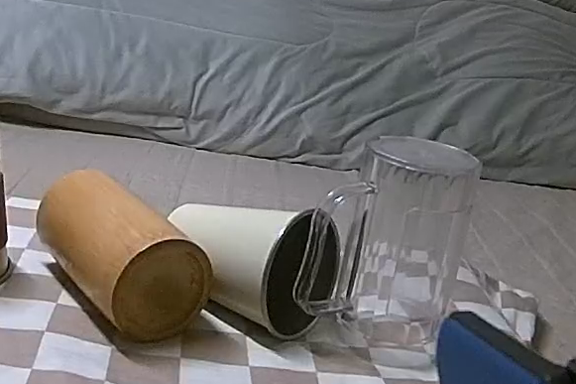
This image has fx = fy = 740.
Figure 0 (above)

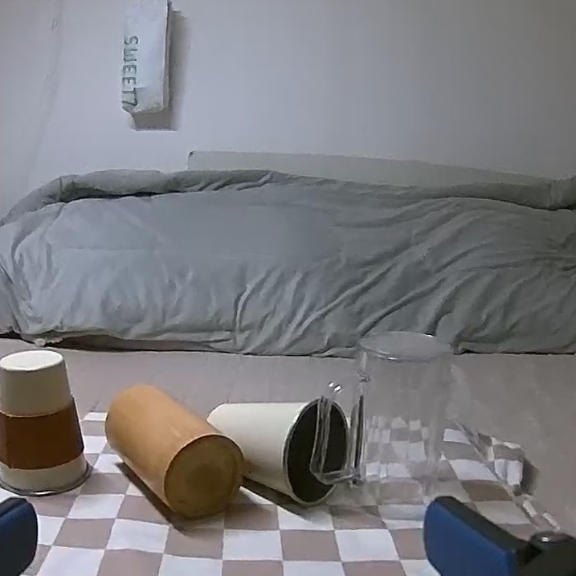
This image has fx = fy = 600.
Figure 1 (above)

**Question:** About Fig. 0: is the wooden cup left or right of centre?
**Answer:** left

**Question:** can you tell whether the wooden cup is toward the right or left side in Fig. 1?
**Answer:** left

